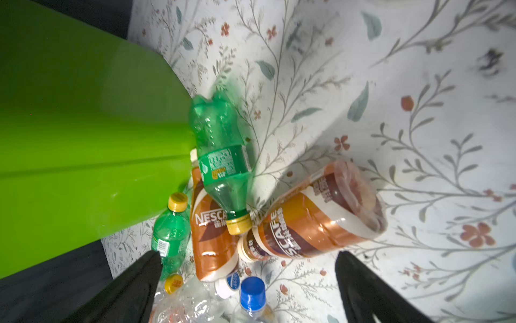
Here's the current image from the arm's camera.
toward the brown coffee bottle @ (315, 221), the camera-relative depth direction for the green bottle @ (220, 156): closer
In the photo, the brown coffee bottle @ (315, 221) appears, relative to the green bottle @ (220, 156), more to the right.
